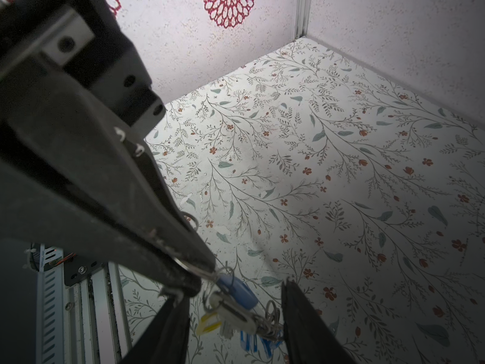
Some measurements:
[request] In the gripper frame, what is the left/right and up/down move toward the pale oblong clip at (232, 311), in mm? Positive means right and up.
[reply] (-1, -7)
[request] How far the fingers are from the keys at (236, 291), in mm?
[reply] 5
